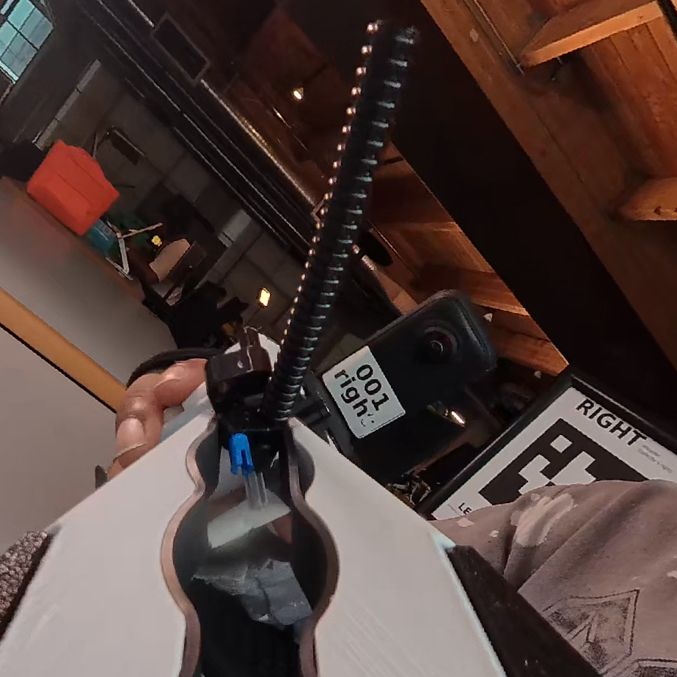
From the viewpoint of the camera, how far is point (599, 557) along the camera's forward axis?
38.0cm

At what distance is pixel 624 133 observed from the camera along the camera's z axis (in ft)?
15.201

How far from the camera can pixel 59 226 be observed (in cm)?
263.3

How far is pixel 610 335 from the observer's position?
5.031 m

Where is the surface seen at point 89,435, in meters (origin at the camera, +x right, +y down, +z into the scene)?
(-0.244, 0.096, 0.542)

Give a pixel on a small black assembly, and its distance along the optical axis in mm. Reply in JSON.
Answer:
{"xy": [244, 389], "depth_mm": 131}

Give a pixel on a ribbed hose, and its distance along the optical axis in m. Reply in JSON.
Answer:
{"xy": [339, 206], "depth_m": 0.102}

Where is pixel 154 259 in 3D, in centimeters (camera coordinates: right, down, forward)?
(-121.9, -46.0, 392.7)

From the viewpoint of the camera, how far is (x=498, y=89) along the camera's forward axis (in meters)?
4.414

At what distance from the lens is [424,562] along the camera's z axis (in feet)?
0.289

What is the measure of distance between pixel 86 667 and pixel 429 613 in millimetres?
46

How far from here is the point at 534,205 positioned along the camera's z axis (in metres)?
4.649

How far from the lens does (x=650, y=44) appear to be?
397.3 centimetres
